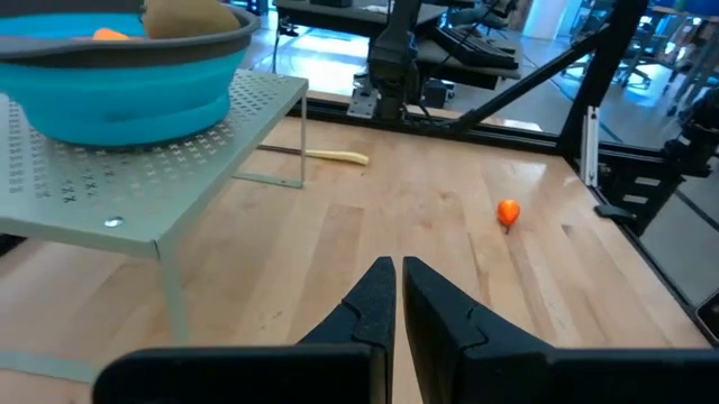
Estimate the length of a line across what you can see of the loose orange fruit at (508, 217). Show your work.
Physical size ~ 4.4 cm
Opposite edges: (508, 200), (508, 231)
Apparent size = 231 - 200 = 31 px
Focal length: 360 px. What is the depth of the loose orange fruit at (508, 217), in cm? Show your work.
Depth = focal length * physical size / apparent size = 360 * 4.4 / 31 = 51.1 cm
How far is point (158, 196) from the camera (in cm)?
21.6
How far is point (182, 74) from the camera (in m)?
0.23
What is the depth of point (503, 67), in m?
1.03
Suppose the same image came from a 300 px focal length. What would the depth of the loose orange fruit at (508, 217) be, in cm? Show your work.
Depth = focal length * physical size / apparent size = 300 * 4.4 / 31 = 42.6 cm
